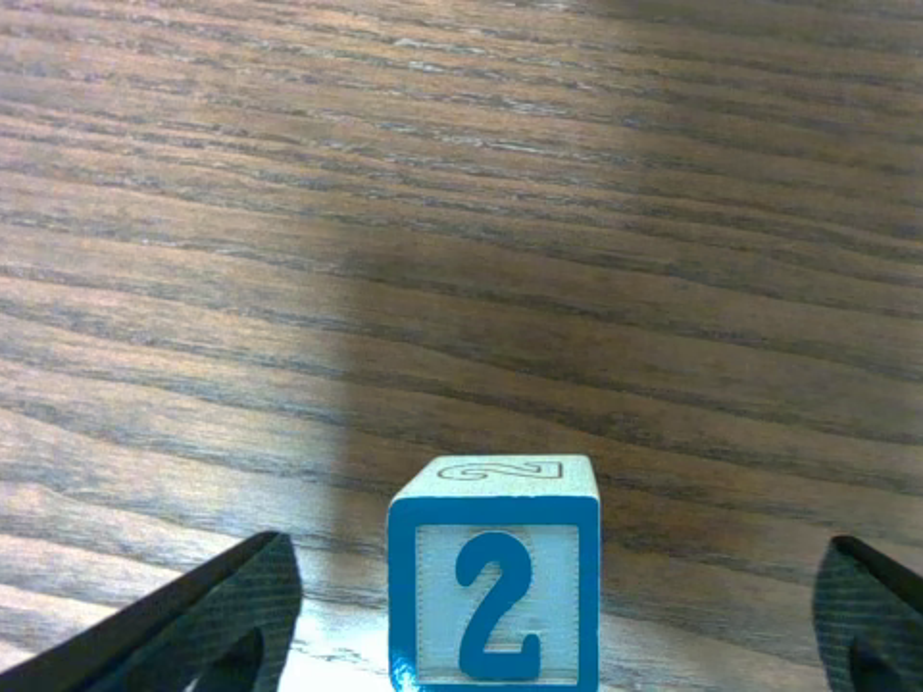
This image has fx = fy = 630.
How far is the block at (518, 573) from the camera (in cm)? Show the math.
Real size ≈ 2.9 cm
Edge pixels: (389, 573), (598, 573)
Size in pixels = 598 − 389 = 209 px
Distance = focal length × real size / size in pixels = 630 × 2.9 / 209 = 8.7 cm
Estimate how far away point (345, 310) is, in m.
0.12
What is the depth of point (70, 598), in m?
0.12
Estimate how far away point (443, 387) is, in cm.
11.7
